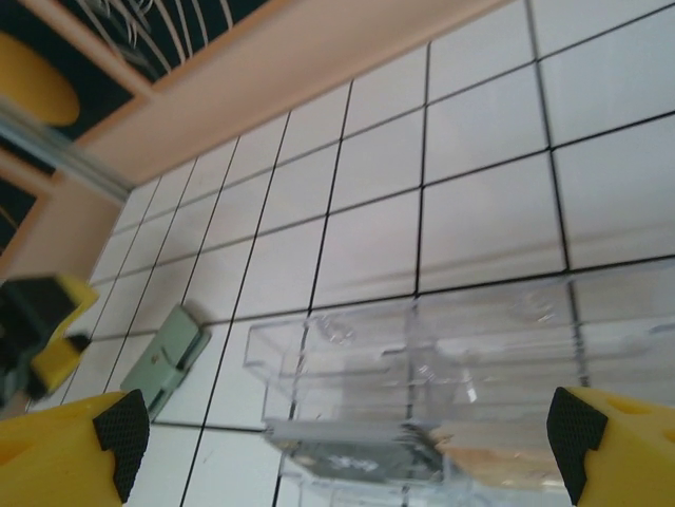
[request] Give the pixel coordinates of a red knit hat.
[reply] I'd need a view that shows the red knit hat, and this one doesn't.
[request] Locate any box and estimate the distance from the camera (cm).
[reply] column 422, row 370, 26.9 cm
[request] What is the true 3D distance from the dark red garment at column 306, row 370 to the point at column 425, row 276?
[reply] There isn't a dark red garment in this view.
